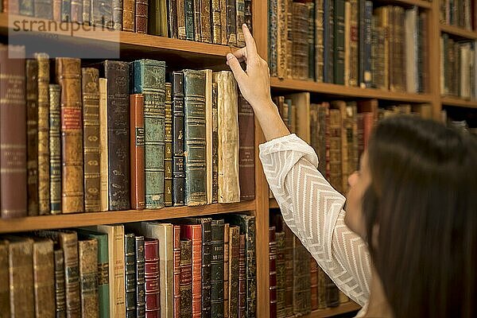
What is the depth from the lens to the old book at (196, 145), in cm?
146.5
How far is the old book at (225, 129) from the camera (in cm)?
152.2
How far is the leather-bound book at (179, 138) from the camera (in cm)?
144.6
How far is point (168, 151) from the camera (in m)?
1.43
